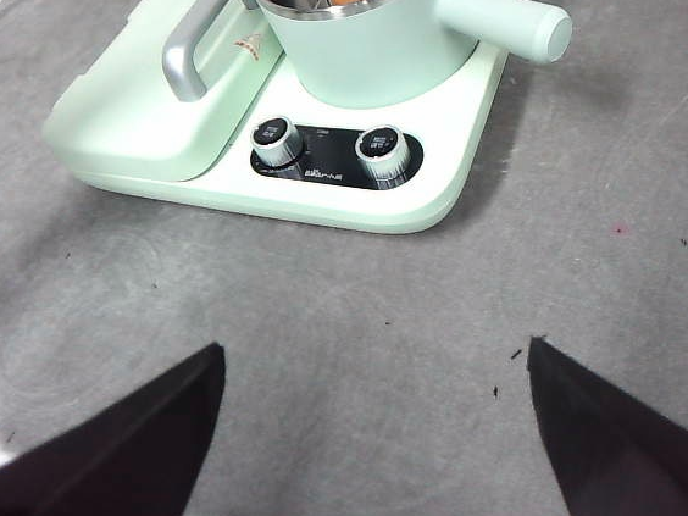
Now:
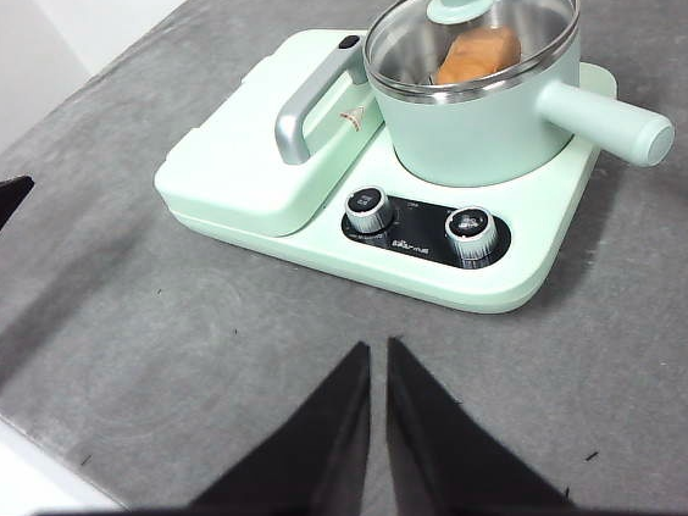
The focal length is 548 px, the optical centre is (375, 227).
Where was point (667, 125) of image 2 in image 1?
[565, 16]
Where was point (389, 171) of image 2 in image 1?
[295, 100]
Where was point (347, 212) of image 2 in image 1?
[254, 147]
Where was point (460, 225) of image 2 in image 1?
[370, 145]
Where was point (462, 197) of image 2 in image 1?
[371, 117]
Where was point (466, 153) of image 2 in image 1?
[370, 69]
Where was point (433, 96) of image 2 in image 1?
[328, 11]
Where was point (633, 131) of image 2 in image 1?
[532, 24]
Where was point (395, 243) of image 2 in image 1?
[308, 173]
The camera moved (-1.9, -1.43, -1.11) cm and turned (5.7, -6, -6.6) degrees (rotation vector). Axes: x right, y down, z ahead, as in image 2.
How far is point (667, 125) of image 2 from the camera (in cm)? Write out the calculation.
Match in image 1: (565, 16)
Lens distortion: small
Corrected for the turn = (565, 16) rotated by (-5.7, 6, 6.6) degrees = (645, 95)
Parallax in y = 95 - 125 = -30 px
Pixels from centre = 95 - 227 = -132 px
Depth = (focal length · move down - pixels from centre · move ahead) / parallax = (548 · (-1.43) - (-132) · (-1.11)) / (-30) = (-783.64 - 146.52) / (-30) = -930.16 / (-30) = 31.0 cm
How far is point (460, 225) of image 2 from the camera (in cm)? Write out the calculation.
Match in image 1: (370, 145)
Lens distortion: small
Corrected for the turn = (370, 145) rotated by (-5.7, 6, 6.6) degrees = (434, 203)
Parallax in x = 434 - 460 = -26 px
Pixels from centre = 434 - 375 = 59 px
Depth = (focal length · move right - pixels from centre · move ahead) / parallax = (548 · (-1.9) - 59 · (-1.11)) / (-26) = (-1041.2 - (-65.49)) / (-26) = -975.71 / (-26) = 37.5 cm
